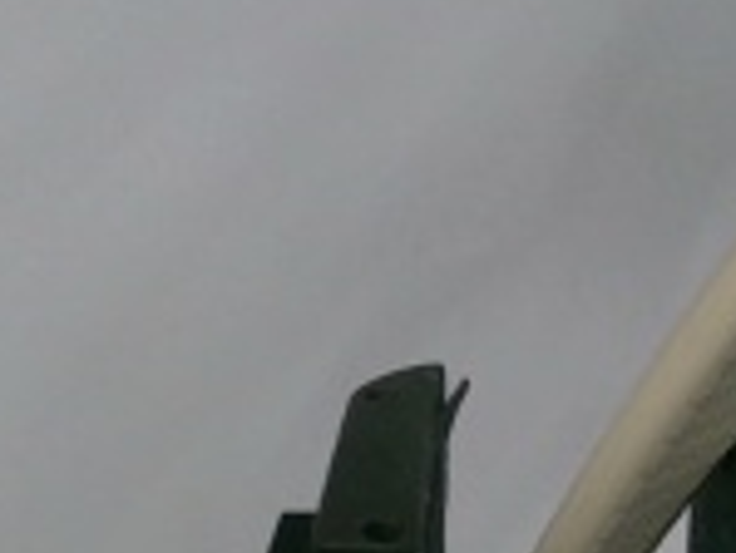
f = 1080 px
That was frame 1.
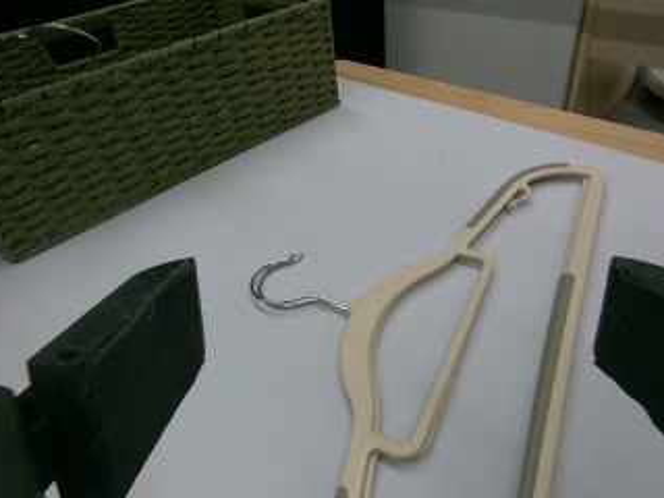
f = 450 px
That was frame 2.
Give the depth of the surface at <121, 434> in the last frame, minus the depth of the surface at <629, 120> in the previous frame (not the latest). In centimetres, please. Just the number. -21.0
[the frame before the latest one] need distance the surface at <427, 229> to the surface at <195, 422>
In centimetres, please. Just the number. 7.3
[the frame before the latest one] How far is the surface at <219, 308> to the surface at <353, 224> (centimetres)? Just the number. 3.9
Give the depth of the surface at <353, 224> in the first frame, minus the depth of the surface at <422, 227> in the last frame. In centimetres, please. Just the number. -8.2
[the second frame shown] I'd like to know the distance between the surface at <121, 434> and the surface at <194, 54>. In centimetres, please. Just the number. 40.6
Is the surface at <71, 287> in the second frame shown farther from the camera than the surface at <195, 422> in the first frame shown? Yes.
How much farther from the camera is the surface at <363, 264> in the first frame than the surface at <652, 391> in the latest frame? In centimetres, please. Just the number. 18.1
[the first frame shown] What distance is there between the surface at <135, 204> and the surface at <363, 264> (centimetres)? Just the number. 6.4
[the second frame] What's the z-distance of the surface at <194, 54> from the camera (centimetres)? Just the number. 40.9
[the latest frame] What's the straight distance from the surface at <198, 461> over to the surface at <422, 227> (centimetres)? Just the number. 22.0
